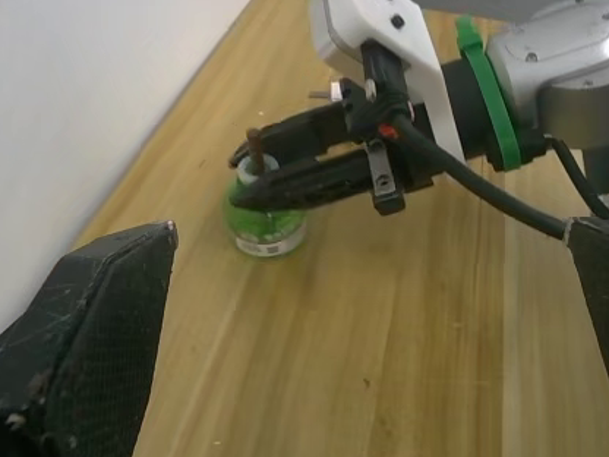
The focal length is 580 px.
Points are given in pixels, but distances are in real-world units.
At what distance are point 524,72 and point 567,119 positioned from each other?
0.029 meters

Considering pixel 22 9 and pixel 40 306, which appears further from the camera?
pixel 22 9

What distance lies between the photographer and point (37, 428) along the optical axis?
0.062 metres

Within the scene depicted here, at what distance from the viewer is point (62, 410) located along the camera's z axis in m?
0.065

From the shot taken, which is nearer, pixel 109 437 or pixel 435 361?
pixel 109 437

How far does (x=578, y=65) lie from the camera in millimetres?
234

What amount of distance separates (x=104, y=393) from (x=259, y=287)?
0.787 ft

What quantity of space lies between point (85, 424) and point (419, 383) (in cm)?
23.3

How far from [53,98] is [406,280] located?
0.685 ft

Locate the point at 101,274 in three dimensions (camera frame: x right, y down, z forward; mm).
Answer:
(-26, 6, 76)

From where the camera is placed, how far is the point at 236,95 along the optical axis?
17.20 inches

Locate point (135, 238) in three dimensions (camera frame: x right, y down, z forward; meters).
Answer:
(-0.027, 0.001, 0.093)

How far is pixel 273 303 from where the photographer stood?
0.308 metres

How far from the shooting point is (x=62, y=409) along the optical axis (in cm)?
6.5

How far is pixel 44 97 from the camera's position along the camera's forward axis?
0.292m

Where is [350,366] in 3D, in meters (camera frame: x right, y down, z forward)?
(0.023, 0.067, 0.287)

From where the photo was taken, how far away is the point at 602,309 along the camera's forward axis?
3.60 inches

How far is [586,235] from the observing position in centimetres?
9.8

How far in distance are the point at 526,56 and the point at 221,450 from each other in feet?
0.720

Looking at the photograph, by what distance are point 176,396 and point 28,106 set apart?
15.6 cm

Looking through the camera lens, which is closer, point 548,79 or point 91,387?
point 91,387
